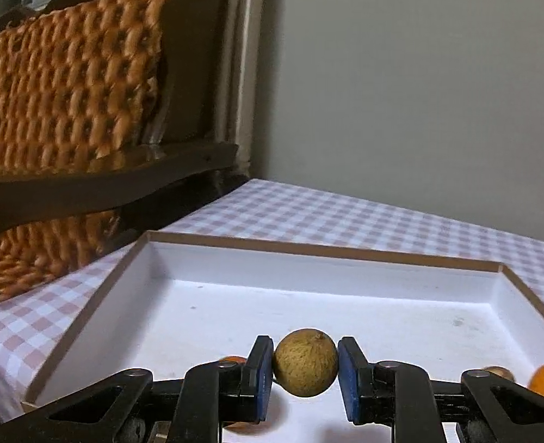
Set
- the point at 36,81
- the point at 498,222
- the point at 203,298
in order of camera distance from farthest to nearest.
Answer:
the point at 36,81 > the point at 498,222 > the point at 203,298

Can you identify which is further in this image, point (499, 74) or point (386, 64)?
point (386, 64)

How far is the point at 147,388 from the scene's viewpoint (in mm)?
90

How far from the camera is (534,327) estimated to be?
268 mm

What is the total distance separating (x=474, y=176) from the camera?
0.600 m

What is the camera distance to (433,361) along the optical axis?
266mm

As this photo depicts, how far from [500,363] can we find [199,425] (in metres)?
0.276

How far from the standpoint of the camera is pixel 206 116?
2.279 feet

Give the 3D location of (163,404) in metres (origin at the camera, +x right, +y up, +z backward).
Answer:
(-0.027, -0.044, -0.091)

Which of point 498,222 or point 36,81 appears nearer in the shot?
point 498,222

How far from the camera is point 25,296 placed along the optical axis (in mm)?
315

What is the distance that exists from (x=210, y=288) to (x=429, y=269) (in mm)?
193

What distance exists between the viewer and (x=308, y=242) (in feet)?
1.549

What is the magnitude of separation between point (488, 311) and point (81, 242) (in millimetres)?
602

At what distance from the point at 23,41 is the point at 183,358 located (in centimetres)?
89.5

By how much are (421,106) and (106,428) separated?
0.651 metres

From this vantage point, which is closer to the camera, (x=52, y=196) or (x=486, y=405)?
(x=486, y=405)

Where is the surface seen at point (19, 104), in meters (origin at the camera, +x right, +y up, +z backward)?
(-0.550, 0.259, -0.735)

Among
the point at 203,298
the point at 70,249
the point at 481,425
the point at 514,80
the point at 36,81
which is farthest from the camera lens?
the point at 36,81

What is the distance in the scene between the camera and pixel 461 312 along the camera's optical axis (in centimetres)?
33.1

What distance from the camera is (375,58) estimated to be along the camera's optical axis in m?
0.625

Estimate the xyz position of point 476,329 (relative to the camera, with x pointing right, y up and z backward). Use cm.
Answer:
(17.2, -9.1, -30.5)

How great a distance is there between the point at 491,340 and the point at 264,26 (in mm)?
644
